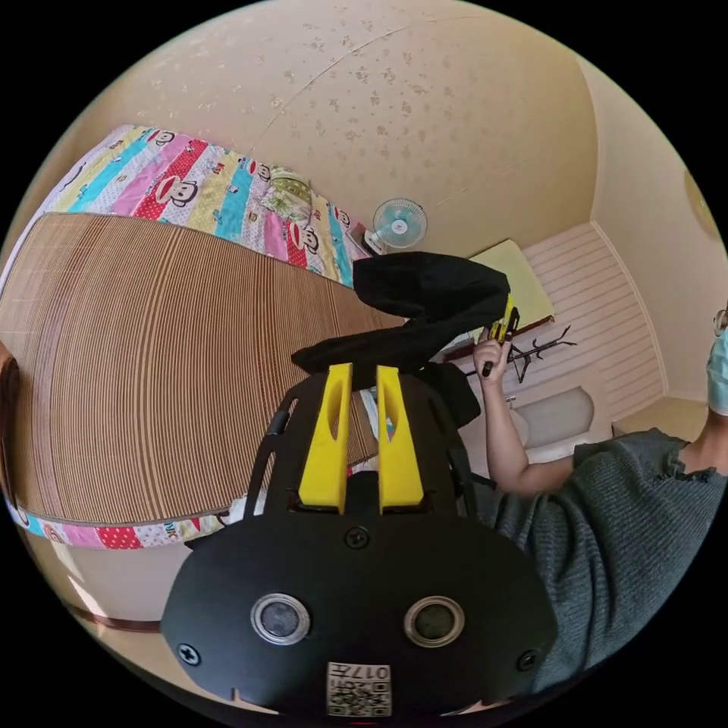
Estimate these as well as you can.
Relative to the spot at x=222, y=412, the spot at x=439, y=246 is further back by 1415 mm.
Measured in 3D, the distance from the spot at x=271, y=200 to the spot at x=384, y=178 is 801 mm.
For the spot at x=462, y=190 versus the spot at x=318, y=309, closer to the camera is the spot at x=318, y=309.
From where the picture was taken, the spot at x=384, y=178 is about 1068 mm away.
